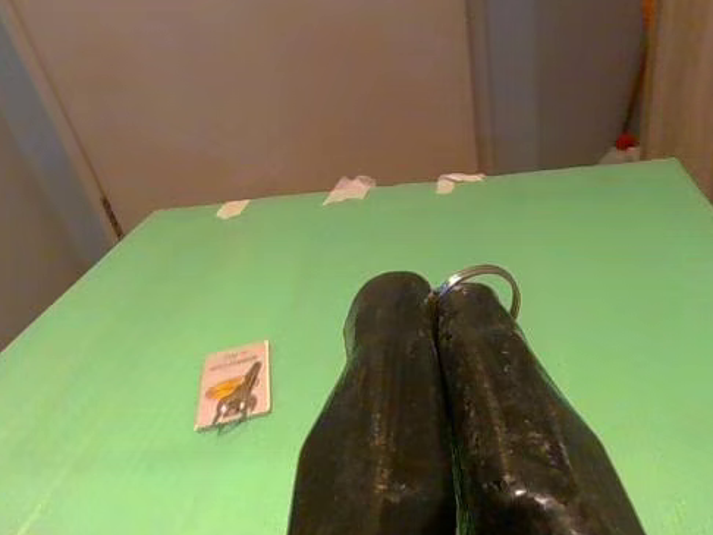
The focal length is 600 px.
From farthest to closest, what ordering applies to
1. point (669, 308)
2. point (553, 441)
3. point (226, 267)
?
point (226, 267) > point (669, 308) > point (553, 441)

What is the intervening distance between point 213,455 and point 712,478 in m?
0.275

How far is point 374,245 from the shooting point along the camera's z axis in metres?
0.557

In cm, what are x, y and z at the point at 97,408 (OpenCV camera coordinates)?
(-18.6, 10.1, 42.9)

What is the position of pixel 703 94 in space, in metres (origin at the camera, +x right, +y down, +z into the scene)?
(0.444, -0.222, 0.735)

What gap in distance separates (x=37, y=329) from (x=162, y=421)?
9.15 inches

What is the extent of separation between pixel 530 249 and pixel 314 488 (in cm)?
46.5

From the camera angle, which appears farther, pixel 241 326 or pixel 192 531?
pixel 241 326

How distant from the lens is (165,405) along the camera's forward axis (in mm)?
414

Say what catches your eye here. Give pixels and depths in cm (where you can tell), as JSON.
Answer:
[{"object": "key ring", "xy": [481, 279]}, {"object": "hook card", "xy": [235, 384], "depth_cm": 41.4}]

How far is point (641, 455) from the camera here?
11.88 inches

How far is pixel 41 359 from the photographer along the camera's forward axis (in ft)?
1.668

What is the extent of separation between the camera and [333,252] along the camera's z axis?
564 mm

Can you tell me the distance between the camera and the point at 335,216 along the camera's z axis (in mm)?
639

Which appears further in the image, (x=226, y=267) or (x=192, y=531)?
(x=226, y=267)

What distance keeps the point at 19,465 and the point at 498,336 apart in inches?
16.48

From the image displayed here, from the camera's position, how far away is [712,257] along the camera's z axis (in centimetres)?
43.8

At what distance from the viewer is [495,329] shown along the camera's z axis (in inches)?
3.01
